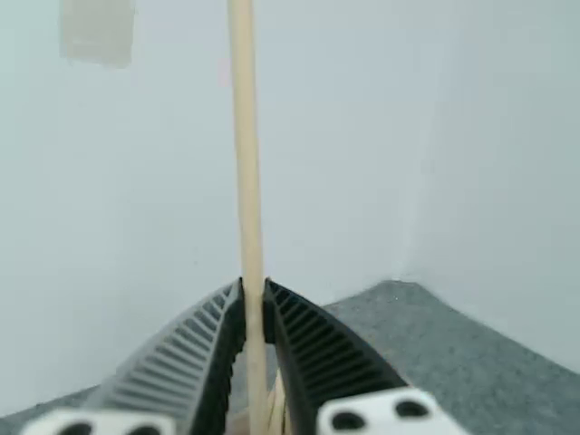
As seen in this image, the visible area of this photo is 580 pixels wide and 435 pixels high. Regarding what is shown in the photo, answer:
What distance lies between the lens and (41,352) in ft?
1.383

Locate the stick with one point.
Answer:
[243,136]

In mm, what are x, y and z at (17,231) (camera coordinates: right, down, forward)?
(-236, 17, 372)

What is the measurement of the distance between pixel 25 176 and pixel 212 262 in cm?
22.6

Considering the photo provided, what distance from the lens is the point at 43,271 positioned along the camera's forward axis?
1.304 ft

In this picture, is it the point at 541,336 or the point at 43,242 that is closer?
the point at 43,242

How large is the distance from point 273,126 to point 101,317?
0.984 ft

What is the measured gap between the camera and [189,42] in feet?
1.344

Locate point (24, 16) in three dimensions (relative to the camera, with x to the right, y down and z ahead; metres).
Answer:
(-0.202, -0.155, 0.324)

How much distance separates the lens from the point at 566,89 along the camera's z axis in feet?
1.889

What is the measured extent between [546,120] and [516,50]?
0.116 m

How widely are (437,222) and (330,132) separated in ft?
1.000

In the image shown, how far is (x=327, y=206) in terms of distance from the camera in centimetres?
63.3

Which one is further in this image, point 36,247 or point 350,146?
point 350,146

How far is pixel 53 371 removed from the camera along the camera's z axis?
0.436m

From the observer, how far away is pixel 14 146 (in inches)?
13.70

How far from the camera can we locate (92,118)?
0.379 m
